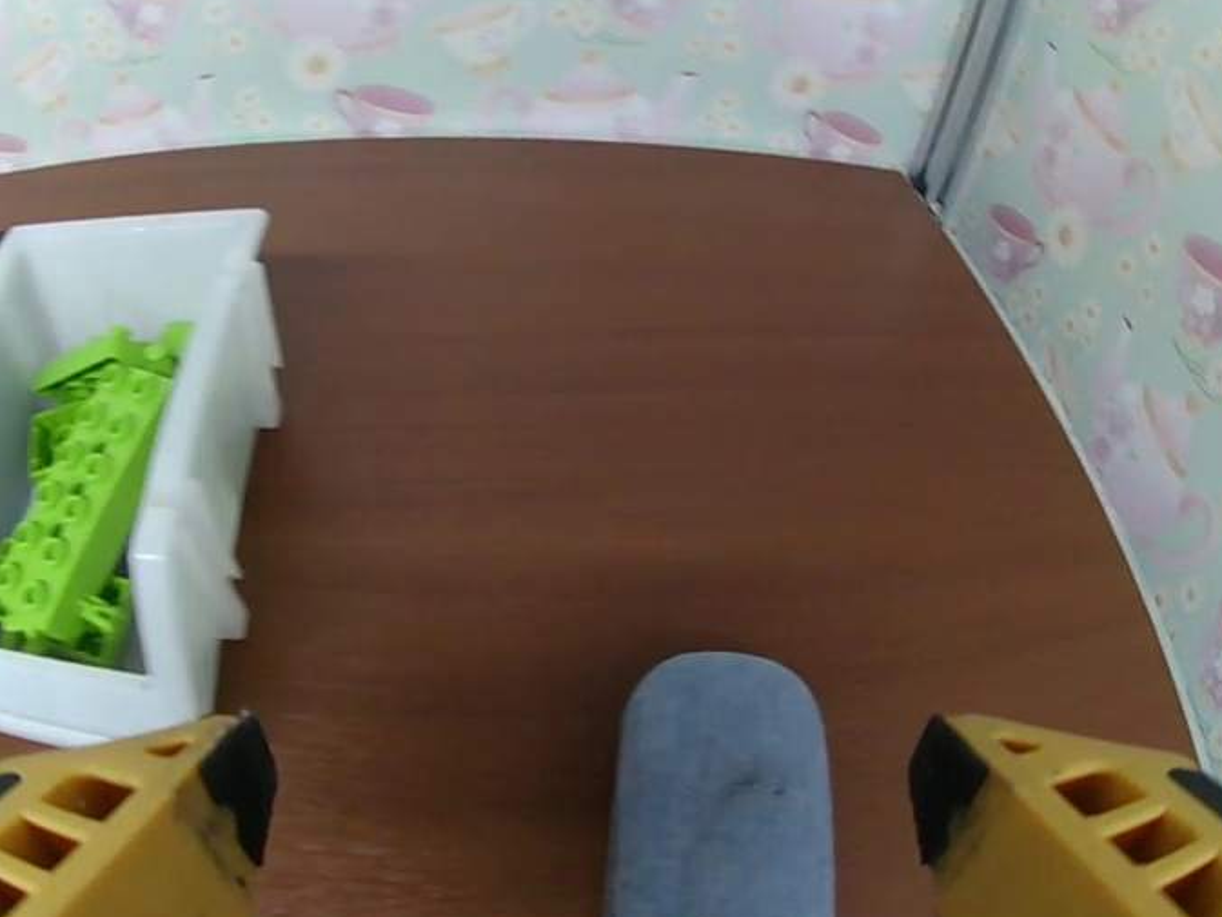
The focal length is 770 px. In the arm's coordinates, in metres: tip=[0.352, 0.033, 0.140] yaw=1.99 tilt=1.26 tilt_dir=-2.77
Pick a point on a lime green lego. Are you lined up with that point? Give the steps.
Lime green lego: at (55, 591)
Where the gripper would land, going straight down: (555, 890)
Gap right in the picture ≈ -0.160 m
Gap up in the picture ≈ 0.055 m
Picture right, in the arm's axes = (cos(yaw), sin(yaw)) = (cos(1.99), sin(1.99)) = (-0.407, 0.913)
Picture up, in the arm's axes = (-sin(yaw), cos(yaw)) = (-0.913, -0.407)
Move = gap right × picture right + gap up × picture up = -0.160 × (-0.407, 0.913) + 0.055 × (-0.913, -0.407) = (0.015, -0.168) m
Goal = tip + move = (0.352, 0.033) + (0.015, -0.168) = (0.367, -0.135) m
Length of the move = √(0.015² + (-0.168)²) = 0.169 m
Lined up (within 0.02 m)? 0.169 ≥ 0.02, so no
